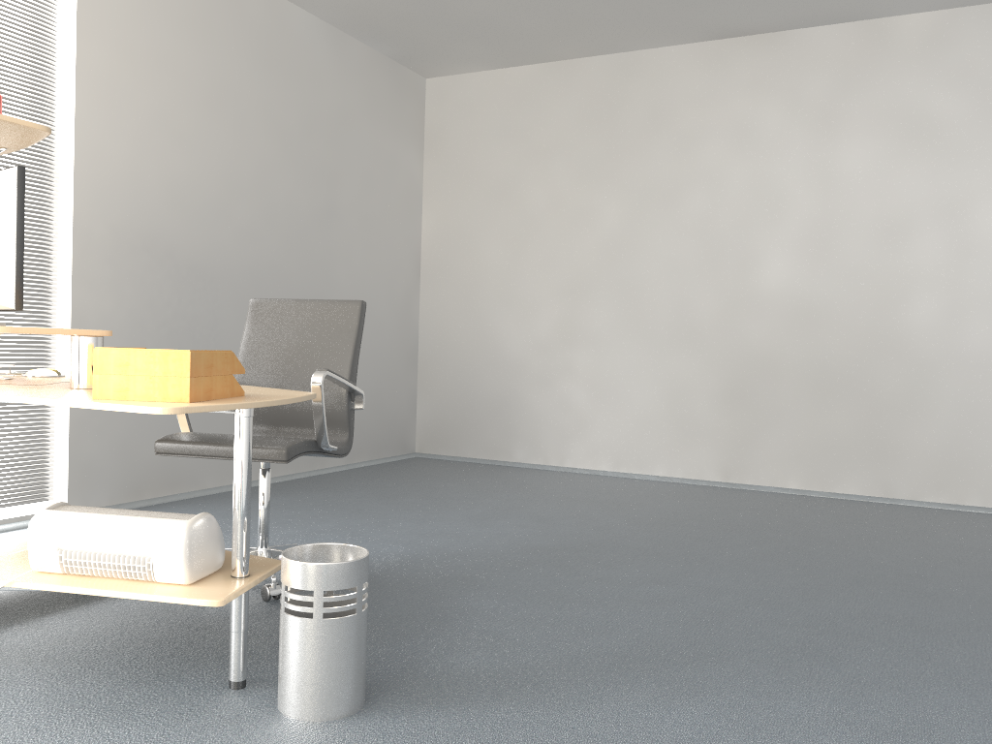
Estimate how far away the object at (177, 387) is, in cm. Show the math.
Edge pixels: (91, 388), (242, 389)
Actual size ≈ 36.1 cm
Apparent size = √((242 - 91)² + (389 - 388)²) = 151 px
Focal length ≈ 860 px
Distance = focal length × actual size / apparent size = 860 × 36.1 / 151 = 205.6 cm
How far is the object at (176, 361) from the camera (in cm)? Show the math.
Edge pixels: (89, 360), (242, 365)
Actual size ≈ 36.5 cm
Apparent size = √((242 - 89)² + (365 - 360)²) = 153 px
Distance = focal length × actual size / apparent size = 860 × 36.5 / 153 = 205.2 cm
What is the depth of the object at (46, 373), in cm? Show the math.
Edge pixels: (24, 373), (63, 373)
Actual size ≈ 13.1 cm
Apparent size = 63 - 24 = 39 px
Distance = focal length × actual size / apparent size = 860 × 13.1 / 39 = 288.9 cm
